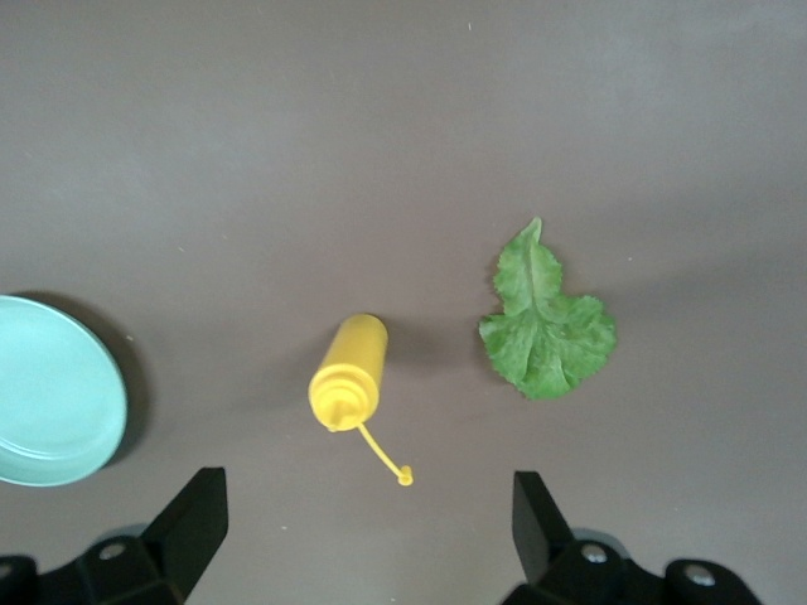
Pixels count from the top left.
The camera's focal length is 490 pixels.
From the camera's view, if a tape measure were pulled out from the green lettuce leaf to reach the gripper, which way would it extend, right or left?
Left.
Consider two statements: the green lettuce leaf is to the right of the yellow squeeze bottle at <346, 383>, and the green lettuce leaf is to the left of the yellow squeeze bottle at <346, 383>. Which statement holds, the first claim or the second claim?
The first claim.
